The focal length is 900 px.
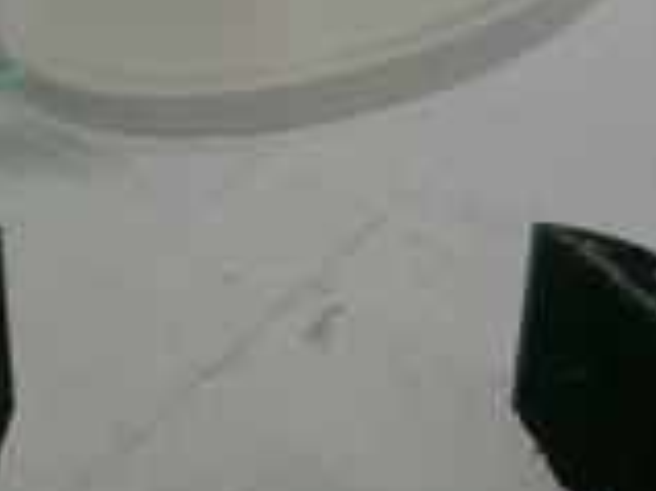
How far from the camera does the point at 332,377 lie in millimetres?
161

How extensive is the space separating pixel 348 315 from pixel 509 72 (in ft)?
0.287

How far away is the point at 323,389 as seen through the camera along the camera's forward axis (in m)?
0.159

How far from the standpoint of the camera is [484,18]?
22.7 centimetres

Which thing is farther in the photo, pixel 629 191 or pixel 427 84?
pixel 427 84

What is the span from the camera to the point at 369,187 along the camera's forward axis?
0.202 metres

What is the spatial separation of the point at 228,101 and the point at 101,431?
9.6cm

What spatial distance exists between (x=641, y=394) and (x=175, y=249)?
126 millimetres

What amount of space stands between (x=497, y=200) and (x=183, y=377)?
0.074m

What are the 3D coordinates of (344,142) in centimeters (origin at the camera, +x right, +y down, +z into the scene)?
(0.3, -2.4, 21.6)

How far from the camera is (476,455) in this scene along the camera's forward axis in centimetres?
14.4

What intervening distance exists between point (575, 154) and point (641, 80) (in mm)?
30

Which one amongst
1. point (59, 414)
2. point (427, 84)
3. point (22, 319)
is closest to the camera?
point (59, 414)

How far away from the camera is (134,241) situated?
20.0 cm

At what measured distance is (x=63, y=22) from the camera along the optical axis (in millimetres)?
273

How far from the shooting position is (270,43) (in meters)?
0.236

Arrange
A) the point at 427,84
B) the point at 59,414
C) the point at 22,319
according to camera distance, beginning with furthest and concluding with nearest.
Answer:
the point at 427,84
the point at 22,319
the point at 59,414

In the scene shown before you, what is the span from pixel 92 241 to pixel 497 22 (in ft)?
0.362

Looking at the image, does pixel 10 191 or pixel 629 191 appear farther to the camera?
pixel 10 191

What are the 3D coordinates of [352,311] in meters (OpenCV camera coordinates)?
(0.004, 0.012, 0.173)

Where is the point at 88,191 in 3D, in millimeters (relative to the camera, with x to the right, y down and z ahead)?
(-60, -14, 219)

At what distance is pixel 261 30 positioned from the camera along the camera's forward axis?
0.797ft
